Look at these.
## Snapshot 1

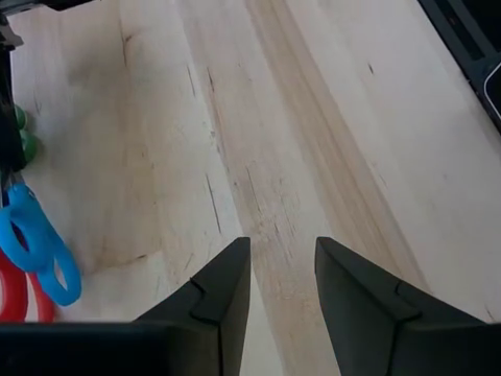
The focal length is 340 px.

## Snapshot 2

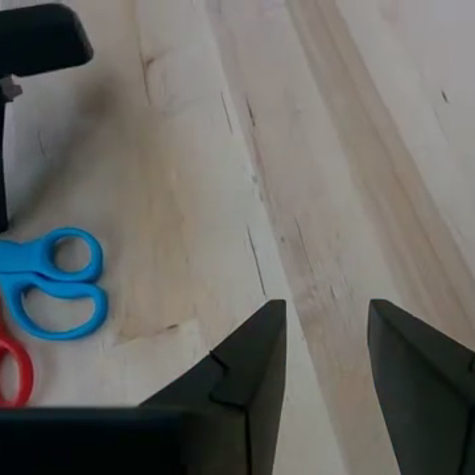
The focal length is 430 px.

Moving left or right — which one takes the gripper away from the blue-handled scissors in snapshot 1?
right
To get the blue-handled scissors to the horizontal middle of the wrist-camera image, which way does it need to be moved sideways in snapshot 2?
right
